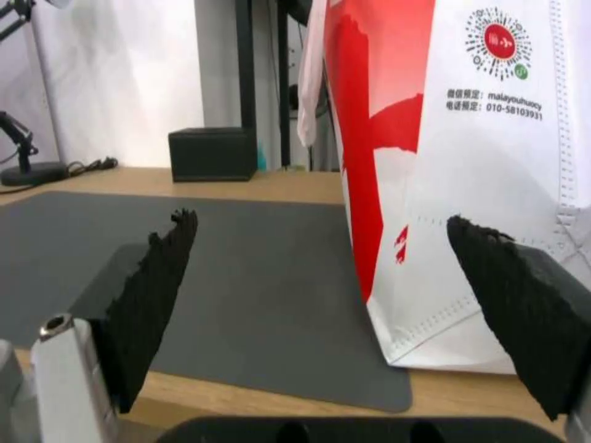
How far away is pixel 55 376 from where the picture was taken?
6.0 centimetres

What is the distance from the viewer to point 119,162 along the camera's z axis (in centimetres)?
96.7

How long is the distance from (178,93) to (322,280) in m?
0.72

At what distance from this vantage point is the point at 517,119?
199mm

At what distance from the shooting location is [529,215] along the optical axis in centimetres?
20.5

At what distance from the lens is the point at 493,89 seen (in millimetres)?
199

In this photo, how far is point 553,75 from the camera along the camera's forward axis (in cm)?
19.2

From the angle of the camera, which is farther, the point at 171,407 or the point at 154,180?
the point at 154,180

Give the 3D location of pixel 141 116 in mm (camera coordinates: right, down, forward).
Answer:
(-480, -239, 916)

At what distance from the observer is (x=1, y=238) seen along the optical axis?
0.49 meters

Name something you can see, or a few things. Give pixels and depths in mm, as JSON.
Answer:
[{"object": "bag", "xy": [493, 185], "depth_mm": 206}]

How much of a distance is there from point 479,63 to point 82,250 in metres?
0.53

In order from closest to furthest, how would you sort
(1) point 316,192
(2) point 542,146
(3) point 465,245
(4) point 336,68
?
(3) point 465,245, (2) point 542,146, (4) point 336,68, (1) point 316,192

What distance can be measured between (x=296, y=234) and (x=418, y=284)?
0.27m

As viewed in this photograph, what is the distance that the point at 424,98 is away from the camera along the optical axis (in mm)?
209

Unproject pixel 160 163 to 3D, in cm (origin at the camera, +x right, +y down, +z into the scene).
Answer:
(-43.1, -13.2, 93.9)

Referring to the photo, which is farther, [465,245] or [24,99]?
[24,99]

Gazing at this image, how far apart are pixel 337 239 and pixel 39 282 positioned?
1.318 ft
